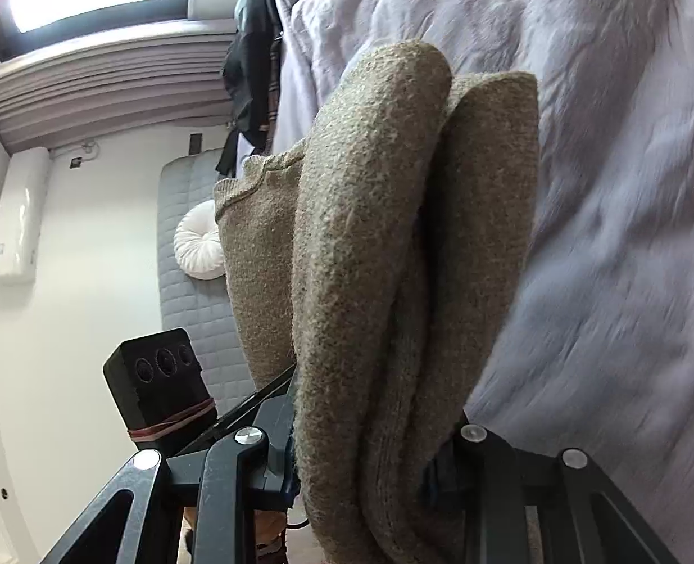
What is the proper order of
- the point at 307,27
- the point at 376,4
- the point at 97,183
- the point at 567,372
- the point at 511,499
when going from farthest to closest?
1. the point at 97,183
2. the point at 307,27
3. the point at 376,4
4. the point at 567,372
5. the point at 511,499

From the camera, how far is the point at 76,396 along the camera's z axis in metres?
1.324

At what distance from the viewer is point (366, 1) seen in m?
0.255

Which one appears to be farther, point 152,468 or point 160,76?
point 160,76

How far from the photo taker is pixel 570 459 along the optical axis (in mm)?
63

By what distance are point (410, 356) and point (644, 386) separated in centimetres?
11.8

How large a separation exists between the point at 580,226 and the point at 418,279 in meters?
0.113

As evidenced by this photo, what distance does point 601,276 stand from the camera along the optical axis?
4.68 inches

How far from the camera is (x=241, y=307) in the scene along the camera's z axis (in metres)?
0.206

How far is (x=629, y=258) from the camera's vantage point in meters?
0.105

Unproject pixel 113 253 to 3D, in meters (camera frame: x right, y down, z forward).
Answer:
(-1.305, -0.155, 1.605)

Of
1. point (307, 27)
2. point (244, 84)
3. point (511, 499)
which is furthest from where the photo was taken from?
point (244, 84)

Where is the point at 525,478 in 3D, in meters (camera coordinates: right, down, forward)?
(0.042, 0.047, 0.065)

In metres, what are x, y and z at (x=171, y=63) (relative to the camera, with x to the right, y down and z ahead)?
(-0.967, -1.184, 1.424)

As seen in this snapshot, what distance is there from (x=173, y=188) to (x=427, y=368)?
192.5 cm

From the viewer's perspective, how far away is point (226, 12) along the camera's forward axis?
1.316 metres

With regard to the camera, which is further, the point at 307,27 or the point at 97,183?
the point at 97,183

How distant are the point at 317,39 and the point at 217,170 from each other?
1.354m

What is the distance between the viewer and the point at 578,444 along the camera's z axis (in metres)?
0.127

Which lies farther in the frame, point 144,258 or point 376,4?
point 144,258

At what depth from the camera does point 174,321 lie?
4.609ft

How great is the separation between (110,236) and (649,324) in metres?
2.137

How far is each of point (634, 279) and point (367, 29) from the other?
1.029ft
